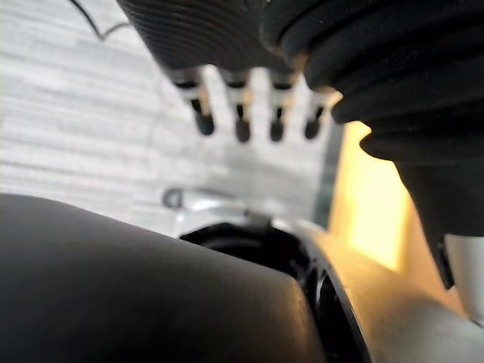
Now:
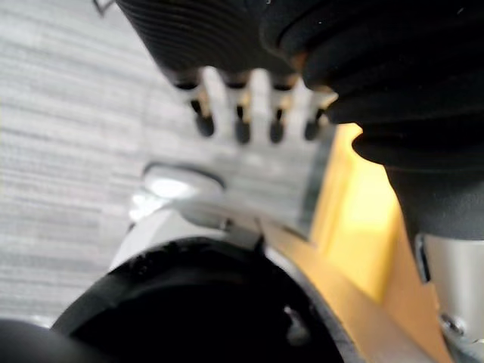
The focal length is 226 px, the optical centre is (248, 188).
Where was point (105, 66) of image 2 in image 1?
[125, 105]
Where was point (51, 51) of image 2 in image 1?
[76, 94]
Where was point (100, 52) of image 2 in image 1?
[120, 92]
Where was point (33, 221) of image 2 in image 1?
hidden
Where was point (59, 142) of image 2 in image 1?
[83, 175]
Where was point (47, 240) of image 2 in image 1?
hidden
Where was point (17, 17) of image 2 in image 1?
[44, 64]
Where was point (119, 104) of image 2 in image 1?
[139, 137]
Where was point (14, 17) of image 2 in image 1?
[41, 64]
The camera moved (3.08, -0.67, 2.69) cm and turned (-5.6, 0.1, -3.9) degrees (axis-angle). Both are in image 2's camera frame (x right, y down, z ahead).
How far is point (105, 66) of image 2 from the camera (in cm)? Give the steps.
In image 1: (125, 105)
Lens distortion: small
With the camera's turn undone = (125, 105) rotated by (5.6, -0.1, 3.9) degrees = (126, 70)
Shift in x = 126 - 105 = 21 px
Pixels from centre = 126 - 248 = -122 px
Depth = (focal length * move right - pixels from centre * move ahead) / shift = (226 * 3.08 - (-122) * 2.69) / 21 = (696.08 - (-328.18)) / 21 = 1024.26 / 21 = 48.8 cm
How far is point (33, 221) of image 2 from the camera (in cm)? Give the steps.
In image 1: hidden, so can't triangulate
Estimated depth ≈ 47.6 cm
